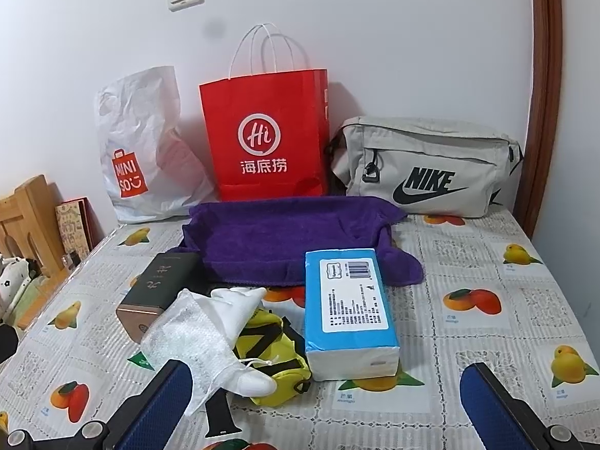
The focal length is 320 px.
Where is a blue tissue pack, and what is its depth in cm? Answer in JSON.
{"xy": [348, 314], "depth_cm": 31.5}
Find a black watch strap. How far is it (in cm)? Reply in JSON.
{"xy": [220, 416], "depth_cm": 25.0}
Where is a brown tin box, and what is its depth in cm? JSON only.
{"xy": [159, 293], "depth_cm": 34.3}
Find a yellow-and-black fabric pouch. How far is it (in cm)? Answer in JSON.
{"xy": [277, 355], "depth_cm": 30.6}
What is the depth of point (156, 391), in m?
0.081
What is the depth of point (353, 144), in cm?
56.8
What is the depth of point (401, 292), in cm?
42.5
